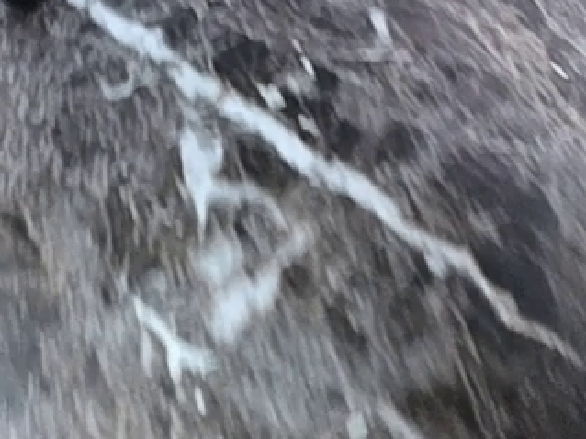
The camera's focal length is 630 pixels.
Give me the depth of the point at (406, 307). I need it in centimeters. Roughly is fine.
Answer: ~12cm
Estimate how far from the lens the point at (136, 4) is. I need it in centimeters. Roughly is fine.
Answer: ~14cm
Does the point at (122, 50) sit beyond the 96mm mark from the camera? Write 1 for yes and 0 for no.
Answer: 1
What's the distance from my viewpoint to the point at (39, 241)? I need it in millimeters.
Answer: ~118mm
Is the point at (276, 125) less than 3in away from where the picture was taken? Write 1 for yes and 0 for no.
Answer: 0
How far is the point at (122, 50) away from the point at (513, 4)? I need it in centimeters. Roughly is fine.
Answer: ~10cm
